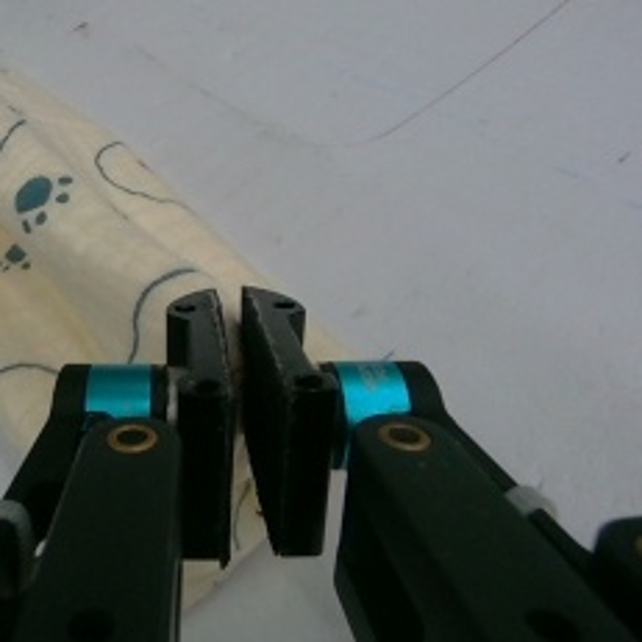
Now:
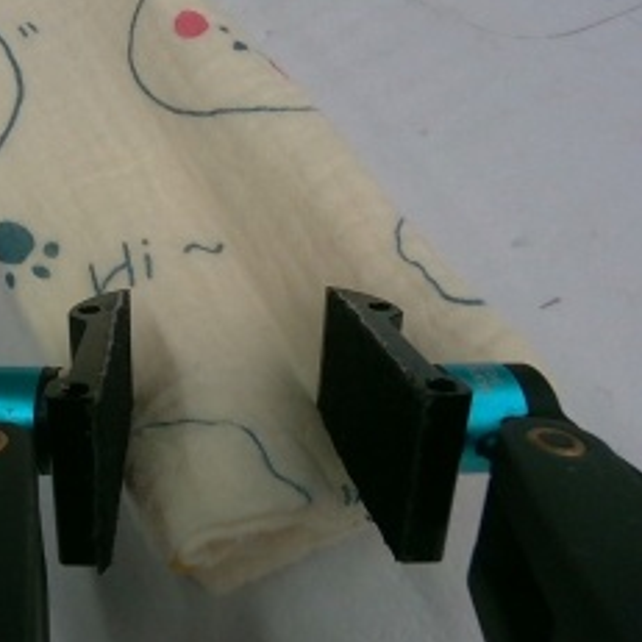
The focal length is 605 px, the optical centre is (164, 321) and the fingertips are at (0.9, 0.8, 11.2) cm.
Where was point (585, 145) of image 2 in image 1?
[404, 222]
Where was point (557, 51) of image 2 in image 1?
[376, 150]
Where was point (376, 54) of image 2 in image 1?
[239, 185]
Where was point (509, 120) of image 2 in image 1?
[344, 215]
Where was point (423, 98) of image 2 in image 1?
[277, 213]
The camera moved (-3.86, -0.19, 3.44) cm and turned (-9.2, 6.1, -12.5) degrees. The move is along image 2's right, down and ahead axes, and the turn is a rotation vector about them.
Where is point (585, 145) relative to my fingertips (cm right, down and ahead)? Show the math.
In image 1: (404, 222)
Lens distortion: small
Without the rotation = (404, 222) rotated by (9.2, -6.1, 12.5) degrees = (365, 173)
Shift in x = 365 - 585 = -220 px
Pixels from centre = 365 - 164 = 201 px
Depth = (focal length × move right - pixels from centre × move ahead) / shift = (605 × (-3.86) - 201 × 3.44) / (-220) = (-2335.3 - 691.44) / (-220) = -3026.74 / (-220) = 13.8 cm
Right of the camera = (x - centre x) × depth / focal length = (585 - 164) × 13.8 / 605 = 9.6 cm
Down from the camera = (y - centre y) × depth / focal length = (145 - 321) × 13.8 / 605 = -4.0 cm
Offset = (right, down, depth) - fingertips = (9.6, -4.0, 13.8) - (0.9, 0.8, 11.2) = (8.7, -4.8, 2.6) cm
Between the fingers? no
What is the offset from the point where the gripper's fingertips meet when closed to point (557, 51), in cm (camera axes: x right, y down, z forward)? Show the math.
In image 1: (376, 150)
Lens distortion: small
Without the rotation = (376, 150) rotated by (9.2, -6.1, 12.5) degrees = (358, 93)
Shift in x = 358 - 557 = -199 px
Pixels from centre = 358 - 164 = 194 px
Depth = (focal length × move right - pixels from centre × move ahead) / shift = (605 × (-3.86) - 194 × 3.44) / (-199) = (-2335.3 - 667.36) / (-199) = -3002.66 / (-199) = 15.1 cm
Right of the camera = (x - centre x) × depth / focal length = (557 - 164) × 15.1 / 605 = 9.8 cm
Down from the camera = (y - centre y) × depth / focal length = (51 - 321) × 15.1 / 605 = -6.7 cm
Offset = (right, down, depth) - fingertips = (9.8, -6.7, 15.1) - (0.9, 0.8, 11.2) = (8.9, -7.5, 3.9) cm
Between the fingers? no
